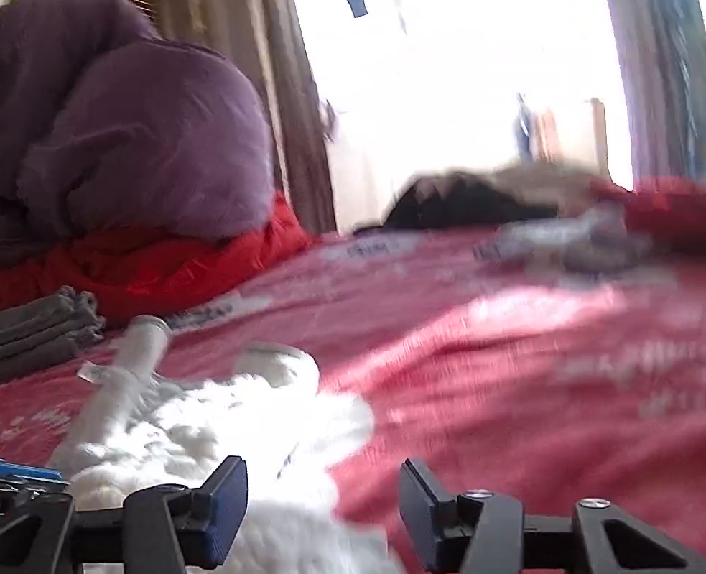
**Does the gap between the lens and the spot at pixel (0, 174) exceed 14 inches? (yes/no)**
Yes.

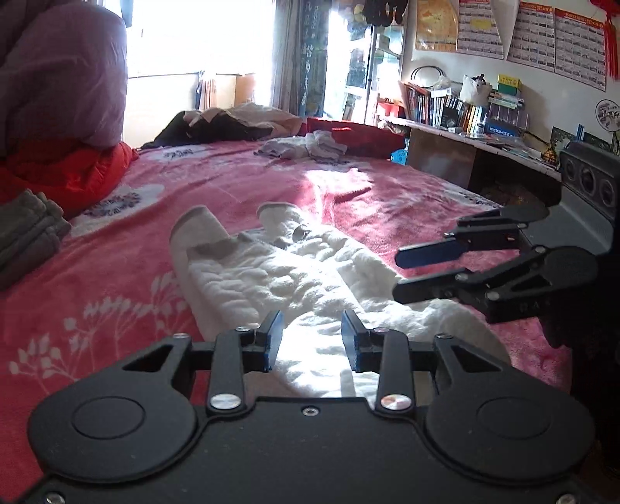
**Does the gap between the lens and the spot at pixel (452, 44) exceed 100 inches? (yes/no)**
No.

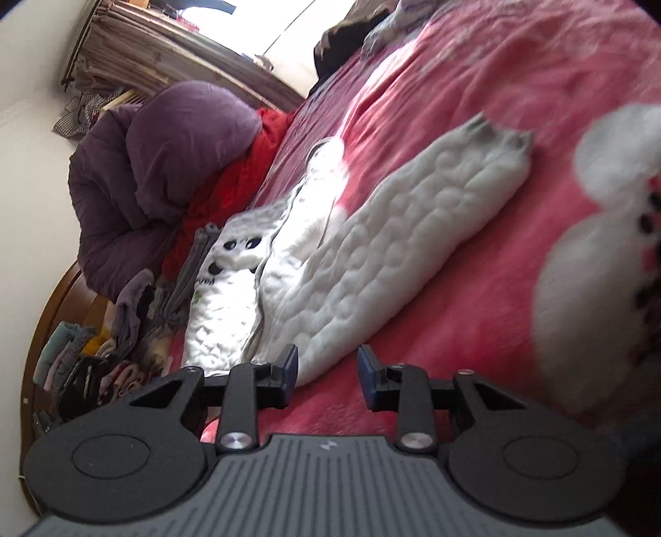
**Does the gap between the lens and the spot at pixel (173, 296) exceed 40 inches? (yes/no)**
No.

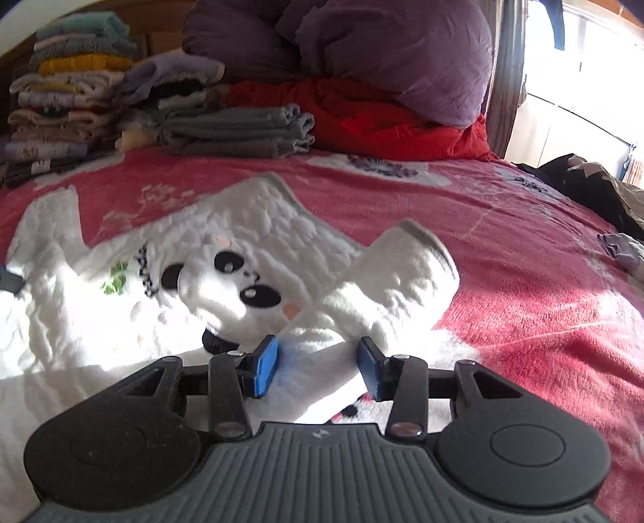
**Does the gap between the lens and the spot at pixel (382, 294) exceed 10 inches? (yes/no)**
No.

